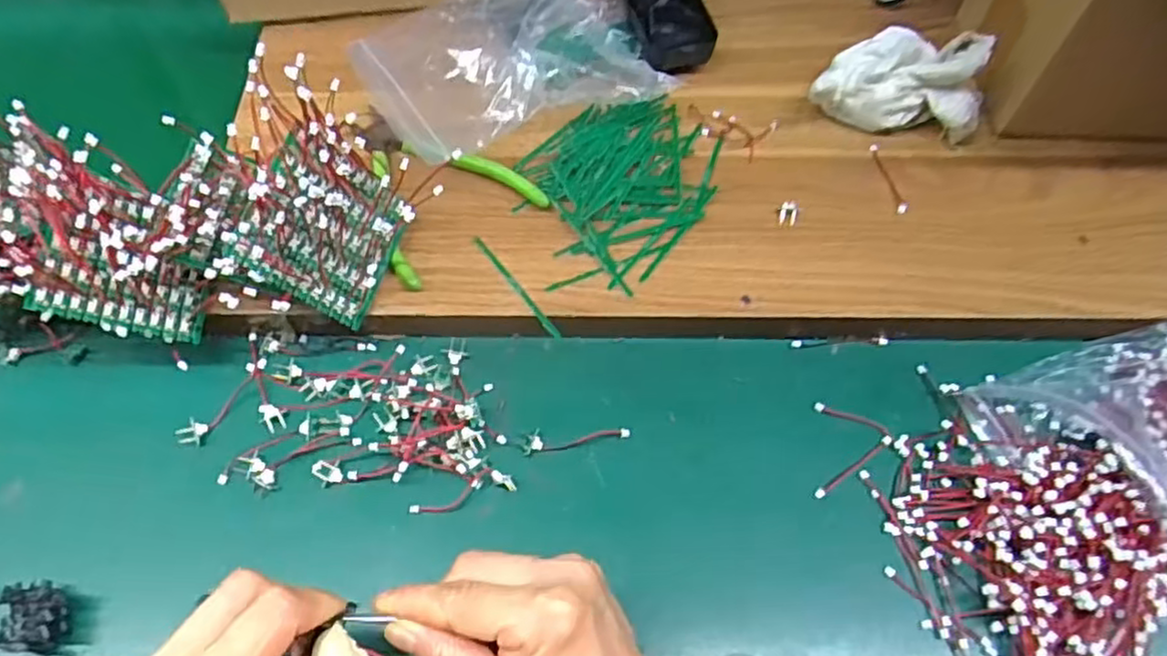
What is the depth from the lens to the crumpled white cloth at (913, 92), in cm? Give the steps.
Edges: (810, 85), (980, 109)
Actual span across the view ≈ 11.2 cm
Span in pixels = √((980 - 810)² + (109 - 85)²) = 172 px
Focal length ≈ 730 px
Distance = focal length · actual span / span in pixels = 730 · 11.2 / 172 = 47.5 cm
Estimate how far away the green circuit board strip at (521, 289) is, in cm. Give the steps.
Edges: (476, 237), (558, 338)
Actual span across the view ≈ 7.8 cm
Span in pixels = √((558 - 476)² + (338 - 237)²) = 130 px
Distance = focal length · actual span / span in pixels = 730 · 7.8 / 130 = 43.8 cm
